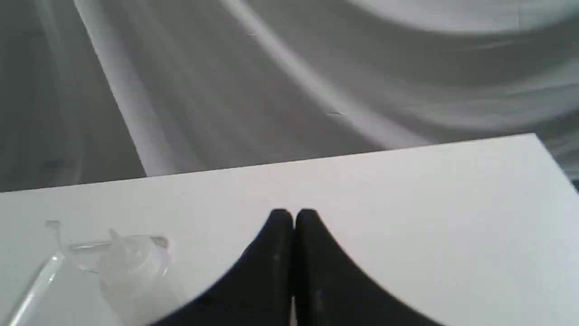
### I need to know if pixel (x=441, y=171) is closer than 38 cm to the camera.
Nope

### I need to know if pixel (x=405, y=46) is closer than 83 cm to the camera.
Nope

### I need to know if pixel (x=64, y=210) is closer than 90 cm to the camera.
Yep

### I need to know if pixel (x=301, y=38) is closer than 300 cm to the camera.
Yep

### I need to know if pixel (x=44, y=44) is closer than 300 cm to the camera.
Yep

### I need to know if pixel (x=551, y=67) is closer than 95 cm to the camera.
Nope

